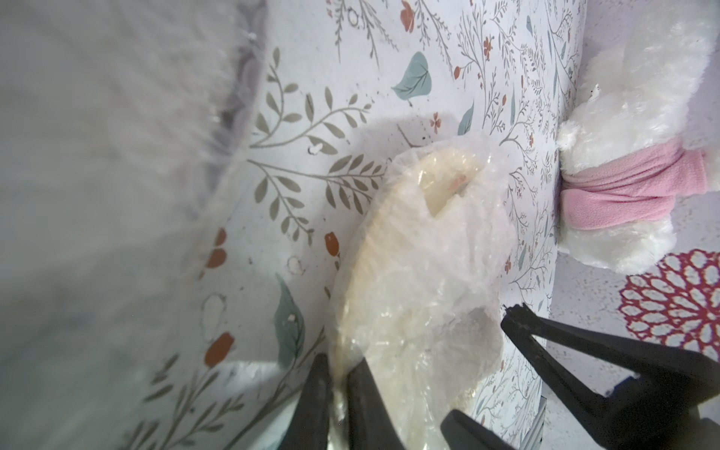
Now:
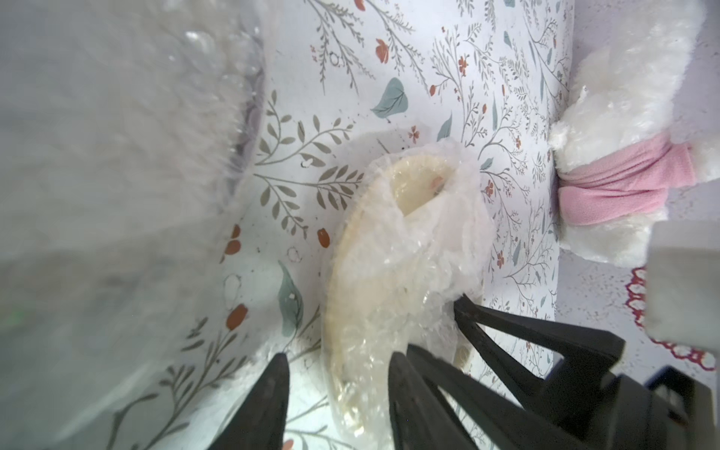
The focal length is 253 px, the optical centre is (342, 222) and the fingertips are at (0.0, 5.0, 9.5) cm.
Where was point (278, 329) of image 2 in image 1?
[272, 360]
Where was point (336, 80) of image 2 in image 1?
[355, 45]
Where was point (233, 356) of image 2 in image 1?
[213, 401]
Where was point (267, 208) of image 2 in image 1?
[263, 206]
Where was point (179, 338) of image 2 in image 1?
[140, 385]
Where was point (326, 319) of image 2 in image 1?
[334, 346]
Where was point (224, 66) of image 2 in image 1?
out of view
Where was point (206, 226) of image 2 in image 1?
[171, 240]
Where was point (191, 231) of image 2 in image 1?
[150, 247]
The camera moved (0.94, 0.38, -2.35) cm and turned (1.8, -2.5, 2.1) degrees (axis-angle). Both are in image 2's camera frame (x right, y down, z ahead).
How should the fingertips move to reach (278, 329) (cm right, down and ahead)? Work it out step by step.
Match in image 1: (272, 360)
Lens distortion: small
Corrected for the turn = (272, 360) rotated by (-1.8, 2.5, -2.1) degrees = (288, 371)
Disparity in y = 371 - 329 = 42 px
Pixels from centre = 371 - 222 = 149 px
Depth = (focal length × move down - pixels from centre × move ahead) / disparity = (253 × 0.38 - 149 × (-2.35)) / 42 = (96.14 - (-350.15)) / 42 = 446.29 / 42 = 10.6 cm
Right of the camera ≈ -2.7 cm
Down from the camera ≈ 4.2 cm
Offset = (right, down, depth) - fingertips = (-2.7, 4.2, 10.6) - (0.0, 5.0, 9.5) = (-2.7, -0.8, 1.1) cm
Is that point where the fingertips would close? maybe
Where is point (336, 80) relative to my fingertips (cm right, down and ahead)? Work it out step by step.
Match in image 1: (355, 45)
Lens distortion: small
Corrected for the turn = (355, 45) rotated by (-1.8, 2.5, -2.1) degrees = (359, 56)
Disparity in y = 56 - 80 = -24 px
Pixels from centre = 56 - 222 = -166 px
Depth = (focal length × move down - pixels from centre × move ahead) / disparity = (253 × 0.38 - (-166) × (-2.35)) / (-24) = (96.14 - 390.1) / (-24) = -293.96 / (-24) = 12.2 cm
Right of the camera ≈ -0.3 cm
Down from the camera ≈ -6.5 cm
Offset = (right, down, depth) - fingertips = (-0.3, -6.5, 12.2) - (0.0, 5.0, 9.5) = (-0.3, -11.5, 2.7) cm
Is that point where the fingertips would close? no
